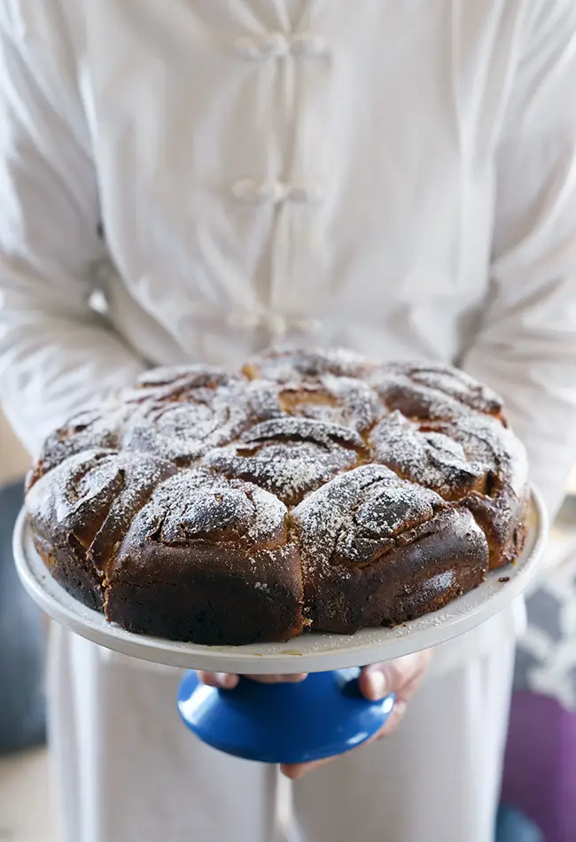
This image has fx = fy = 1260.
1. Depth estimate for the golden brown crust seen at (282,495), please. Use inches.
About 27.1 inches from the camera.
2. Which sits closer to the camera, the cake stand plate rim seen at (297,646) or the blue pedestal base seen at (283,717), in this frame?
That's the cake stand plate rim.
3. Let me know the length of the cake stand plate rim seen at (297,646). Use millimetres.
253 millimetres.
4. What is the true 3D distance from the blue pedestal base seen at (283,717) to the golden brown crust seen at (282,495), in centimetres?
About 15.9 centimetres, straight-line.
